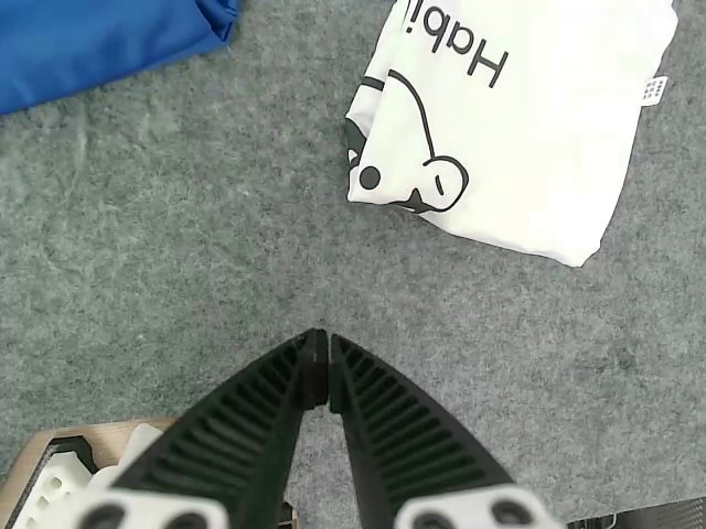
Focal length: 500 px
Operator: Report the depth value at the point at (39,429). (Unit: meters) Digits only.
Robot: 0.236
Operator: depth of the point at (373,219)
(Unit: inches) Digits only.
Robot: 10.3
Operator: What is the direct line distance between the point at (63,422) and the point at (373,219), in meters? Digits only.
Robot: 0.181
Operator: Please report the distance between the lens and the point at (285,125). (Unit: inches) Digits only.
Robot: 9.7
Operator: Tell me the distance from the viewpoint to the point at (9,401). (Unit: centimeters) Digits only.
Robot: 23.2
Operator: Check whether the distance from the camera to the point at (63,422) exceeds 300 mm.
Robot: no
